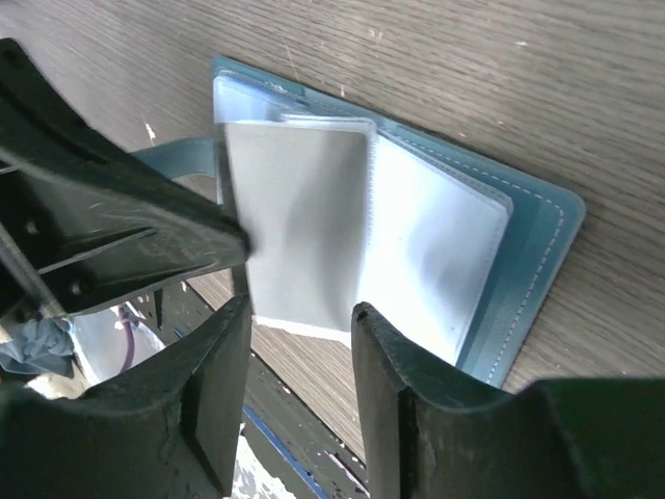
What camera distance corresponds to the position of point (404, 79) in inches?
5.35

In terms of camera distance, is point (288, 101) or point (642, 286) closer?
point (642, 286)

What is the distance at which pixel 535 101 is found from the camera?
0.11 metres

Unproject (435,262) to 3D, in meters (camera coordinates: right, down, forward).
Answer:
(0.033, 0.004, 0.145)

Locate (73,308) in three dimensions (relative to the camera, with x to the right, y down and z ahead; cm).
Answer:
(-10.3, 2.3, 17.2)

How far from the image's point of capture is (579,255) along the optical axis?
11.9 centimetres

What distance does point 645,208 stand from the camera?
0.343 feet

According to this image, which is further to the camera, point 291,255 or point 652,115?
point 291,255

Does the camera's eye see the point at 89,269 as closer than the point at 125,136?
Yes

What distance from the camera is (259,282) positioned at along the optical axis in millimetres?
182

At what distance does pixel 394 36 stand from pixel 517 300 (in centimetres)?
8.5

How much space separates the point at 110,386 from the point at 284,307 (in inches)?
4.43

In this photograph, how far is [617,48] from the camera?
0.10 metres

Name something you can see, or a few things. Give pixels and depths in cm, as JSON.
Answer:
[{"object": "card holder", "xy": [524, 244], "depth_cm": 12.5}]

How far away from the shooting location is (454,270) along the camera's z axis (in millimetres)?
141

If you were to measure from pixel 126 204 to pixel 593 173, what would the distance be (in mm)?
146

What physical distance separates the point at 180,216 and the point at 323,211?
2.09 inches

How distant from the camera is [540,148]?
0.380 feet
